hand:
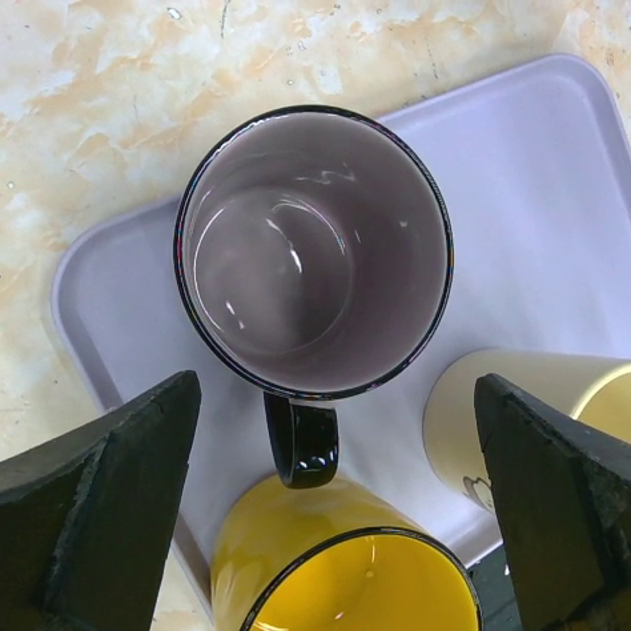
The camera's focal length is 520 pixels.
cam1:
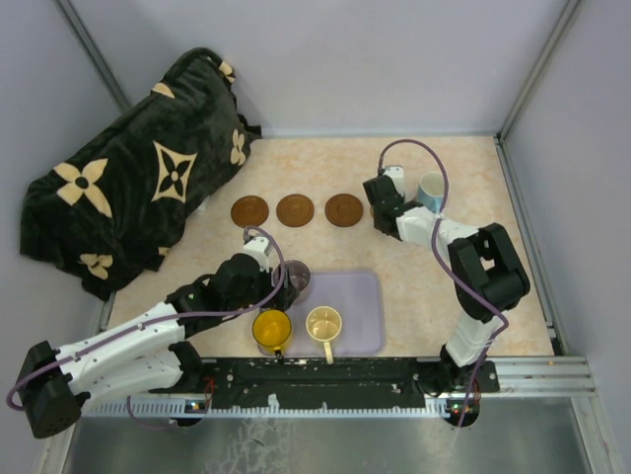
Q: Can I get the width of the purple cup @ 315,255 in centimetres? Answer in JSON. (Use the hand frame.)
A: {"result_cm": 8.7}
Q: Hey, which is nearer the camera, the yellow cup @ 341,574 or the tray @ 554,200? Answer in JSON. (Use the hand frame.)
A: {"result": "yellow cup"}
